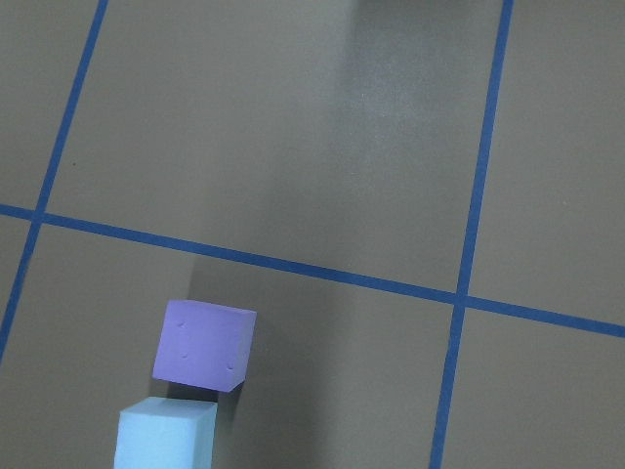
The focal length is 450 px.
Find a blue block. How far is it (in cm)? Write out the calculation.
Pixel: (164, 434)
Endpoints: (117, 432), (214, 432)
Size in pixels = 214 - 117 = 97 px
Physical size ≈ 7.9 cm
Depth = focal length * physical size / size in pixels = 450 * 7.9 / 97 = 36.6 cm
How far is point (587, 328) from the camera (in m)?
0.390
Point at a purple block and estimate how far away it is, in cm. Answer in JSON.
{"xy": [205, 345], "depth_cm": 34.6}
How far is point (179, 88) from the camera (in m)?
0.444
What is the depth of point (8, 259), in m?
0.427
